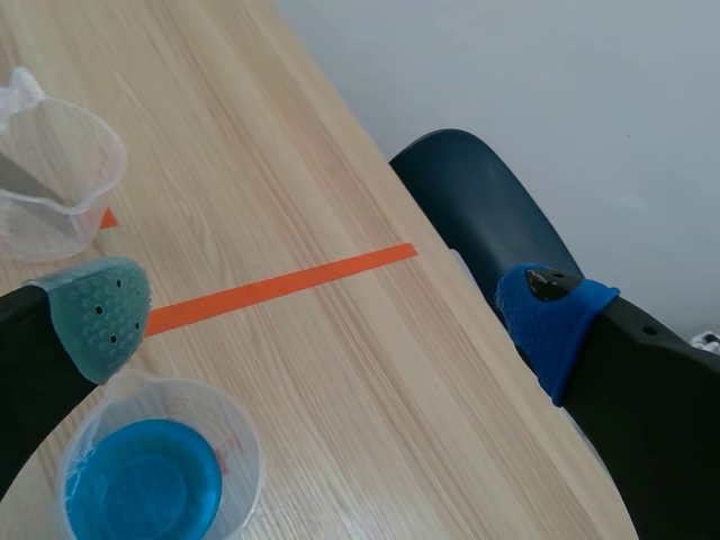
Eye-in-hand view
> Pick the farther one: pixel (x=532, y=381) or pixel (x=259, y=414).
Pixel (x=532, y=381) sits farther back.
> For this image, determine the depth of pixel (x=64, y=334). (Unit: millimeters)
Approximately 83 mm.
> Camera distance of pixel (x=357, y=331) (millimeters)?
Somewhere near 443 mm.
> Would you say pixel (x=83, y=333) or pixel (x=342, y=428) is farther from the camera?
pixel (x=342, y=428)
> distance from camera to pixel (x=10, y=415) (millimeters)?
Pixel (x=10, y=415) sits about 74 mm away.
